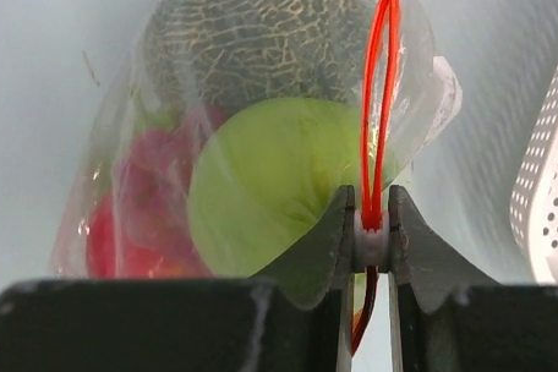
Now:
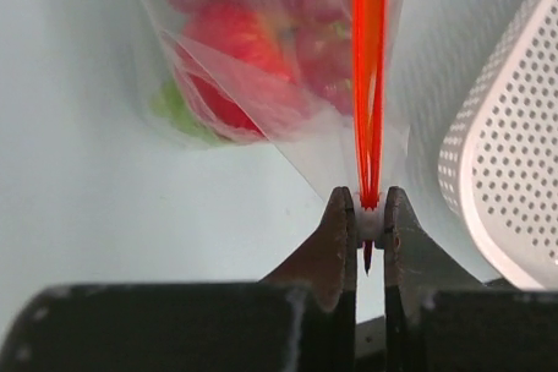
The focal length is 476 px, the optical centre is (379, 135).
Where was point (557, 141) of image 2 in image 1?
out of view
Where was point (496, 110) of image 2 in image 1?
out of view
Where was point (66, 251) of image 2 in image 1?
hidden
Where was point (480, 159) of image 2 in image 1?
[556, 202]
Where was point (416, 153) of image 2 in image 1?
[485, 209]
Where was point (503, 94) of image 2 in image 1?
out of view
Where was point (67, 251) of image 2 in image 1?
hidden
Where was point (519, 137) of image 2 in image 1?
out of view
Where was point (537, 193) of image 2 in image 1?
out of view
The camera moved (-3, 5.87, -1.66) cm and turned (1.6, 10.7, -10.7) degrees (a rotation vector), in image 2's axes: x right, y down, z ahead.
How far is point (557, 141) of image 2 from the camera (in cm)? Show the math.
In image 1: out of view, so can't triangulate
Depth ~ 41.6 cm
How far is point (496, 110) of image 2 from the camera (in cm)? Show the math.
In image 1: out of view, so can't triangulate
Depth ~ 39.4 cm
